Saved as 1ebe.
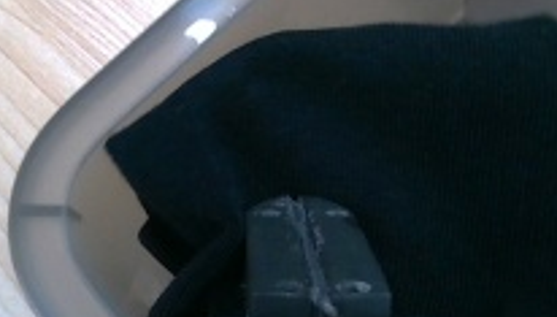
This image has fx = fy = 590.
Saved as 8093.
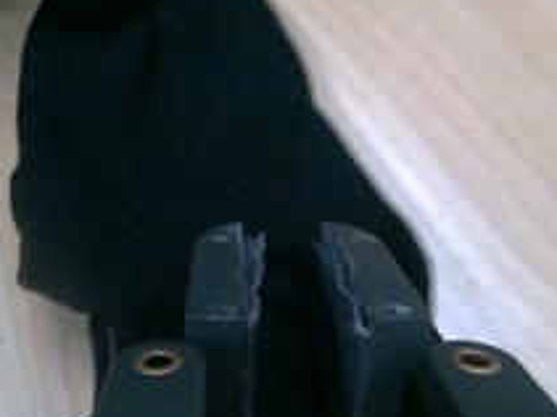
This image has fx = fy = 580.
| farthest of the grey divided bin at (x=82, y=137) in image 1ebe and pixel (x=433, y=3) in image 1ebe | pixel (x=433, y=3) in image 1ebe |
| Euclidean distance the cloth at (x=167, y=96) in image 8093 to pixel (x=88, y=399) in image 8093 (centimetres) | 8.7 |
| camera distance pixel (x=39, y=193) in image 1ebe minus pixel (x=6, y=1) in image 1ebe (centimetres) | -10.9 |
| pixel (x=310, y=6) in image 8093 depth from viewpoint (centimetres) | 19.7 |
